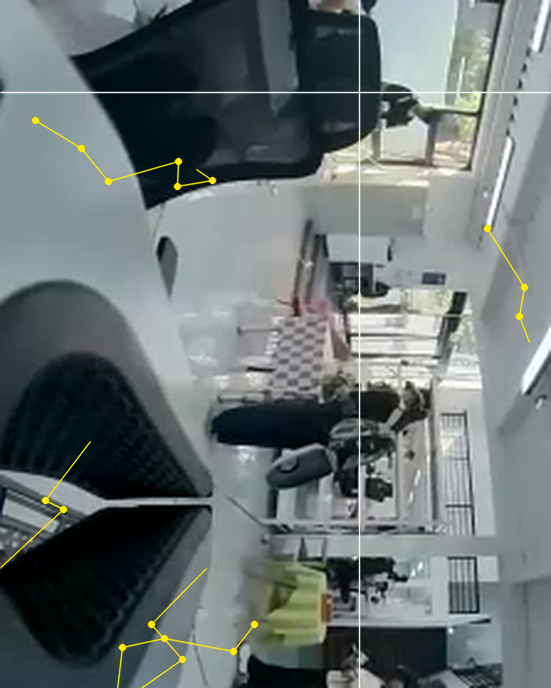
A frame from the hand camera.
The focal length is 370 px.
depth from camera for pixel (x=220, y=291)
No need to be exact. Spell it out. Three hundred eleven centimetres
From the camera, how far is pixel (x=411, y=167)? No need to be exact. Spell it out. Five hundred twenty-nine centimetres
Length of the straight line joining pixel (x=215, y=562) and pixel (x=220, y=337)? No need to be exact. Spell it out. One hundred sixty-six centimetres
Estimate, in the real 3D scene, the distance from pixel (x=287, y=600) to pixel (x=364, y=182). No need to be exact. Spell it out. Five hundred twenty-one centimetres
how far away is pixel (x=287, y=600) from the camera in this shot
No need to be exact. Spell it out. Two hundred forty-two centimetres
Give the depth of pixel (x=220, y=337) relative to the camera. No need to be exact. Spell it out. Three hundred three centimetres
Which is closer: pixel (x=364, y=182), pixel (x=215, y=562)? Pixel (x=215, y=562)
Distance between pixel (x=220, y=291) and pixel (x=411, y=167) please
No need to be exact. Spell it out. Three hundred seventy-five centimetres
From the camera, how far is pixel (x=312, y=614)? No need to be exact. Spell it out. Two hundred twenty-six centimetres
